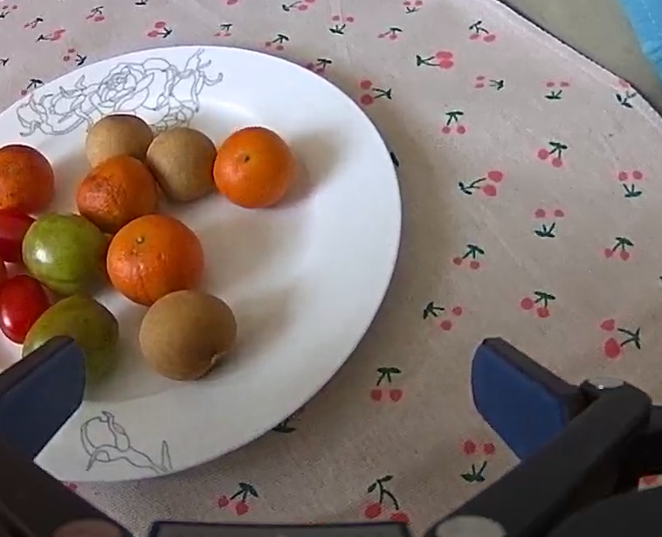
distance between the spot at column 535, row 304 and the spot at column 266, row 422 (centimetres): 9.6
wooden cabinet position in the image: Not in frame
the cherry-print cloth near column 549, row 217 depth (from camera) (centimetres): 23.0
